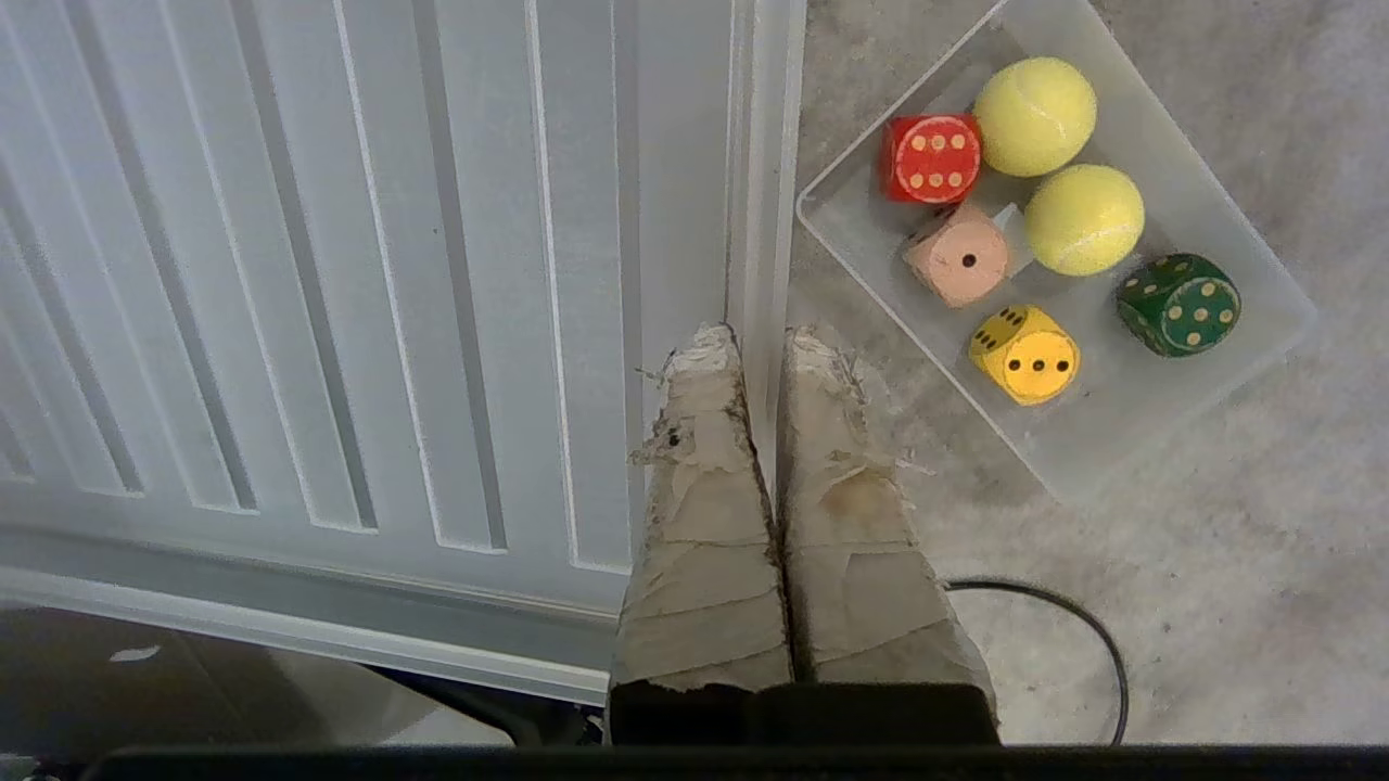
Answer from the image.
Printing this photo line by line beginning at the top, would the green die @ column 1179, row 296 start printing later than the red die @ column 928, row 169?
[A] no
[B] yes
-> [B] yes
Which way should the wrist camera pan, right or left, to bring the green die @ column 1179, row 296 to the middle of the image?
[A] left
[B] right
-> [B] right
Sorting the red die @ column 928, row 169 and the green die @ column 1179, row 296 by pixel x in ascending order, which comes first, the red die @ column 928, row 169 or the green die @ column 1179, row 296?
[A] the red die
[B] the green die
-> [A] the red die
